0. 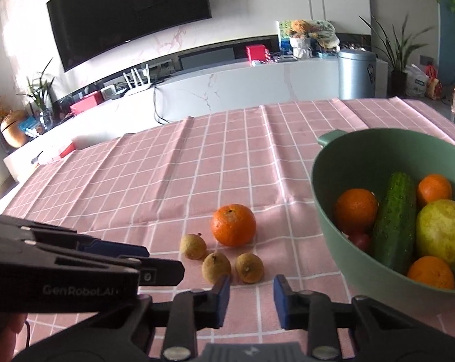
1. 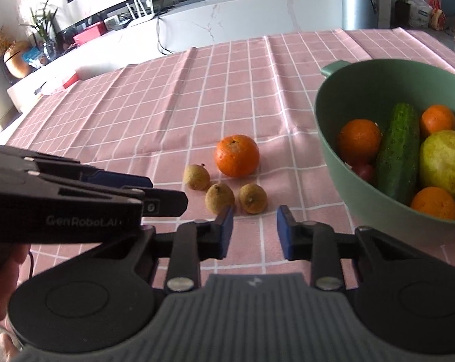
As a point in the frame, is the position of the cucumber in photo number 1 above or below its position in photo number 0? Above.
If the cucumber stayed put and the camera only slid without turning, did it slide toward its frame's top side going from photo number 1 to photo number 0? Yes.
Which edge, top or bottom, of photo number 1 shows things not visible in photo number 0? Bottom.
